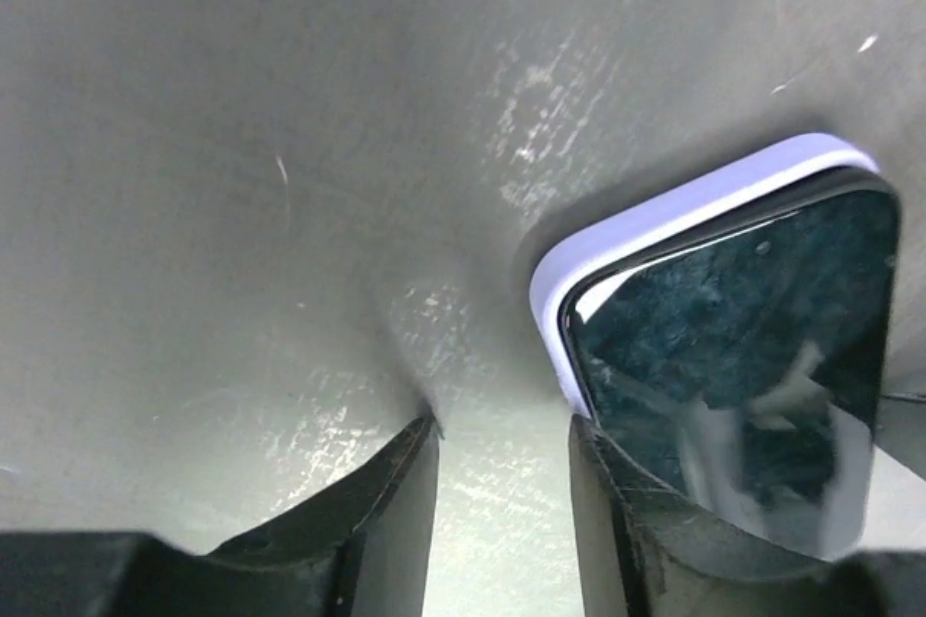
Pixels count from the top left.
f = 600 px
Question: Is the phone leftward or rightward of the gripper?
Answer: right

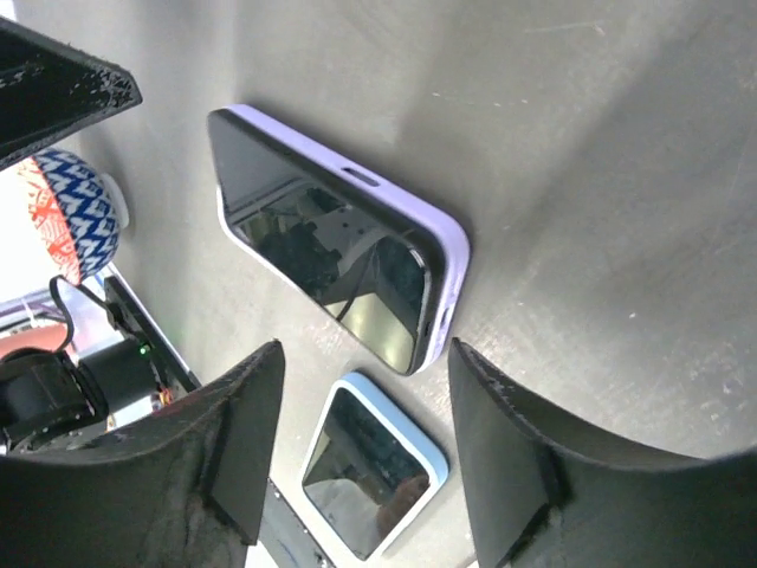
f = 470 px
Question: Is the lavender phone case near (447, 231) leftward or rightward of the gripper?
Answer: right

